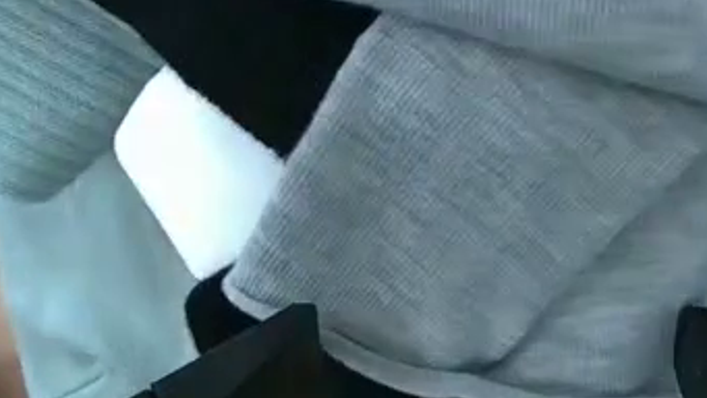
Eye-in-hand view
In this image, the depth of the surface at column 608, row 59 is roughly 8.9 centimetres.
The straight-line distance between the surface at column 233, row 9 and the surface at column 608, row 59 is 6.0 centimetres.
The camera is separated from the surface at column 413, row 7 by 9.6 centimetres.
